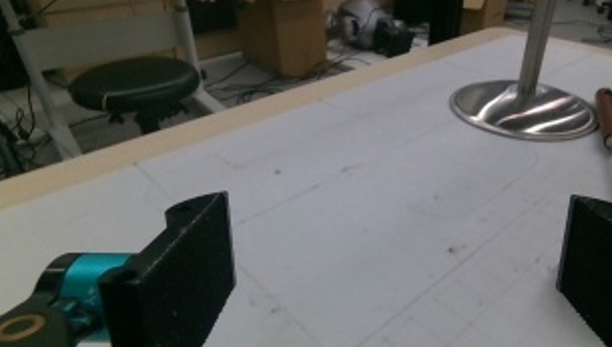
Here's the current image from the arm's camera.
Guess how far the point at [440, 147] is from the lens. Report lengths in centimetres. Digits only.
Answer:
37.5
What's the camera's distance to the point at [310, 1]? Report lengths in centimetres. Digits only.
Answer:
220.1
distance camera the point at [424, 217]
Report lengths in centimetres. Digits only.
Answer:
29.2
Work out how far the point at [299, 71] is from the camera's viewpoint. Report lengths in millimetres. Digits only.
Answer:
2364
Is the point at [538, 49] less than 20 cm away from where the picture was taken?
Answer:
No.
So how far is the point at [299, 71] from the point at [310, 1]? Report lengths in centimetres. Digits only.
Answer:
35.3
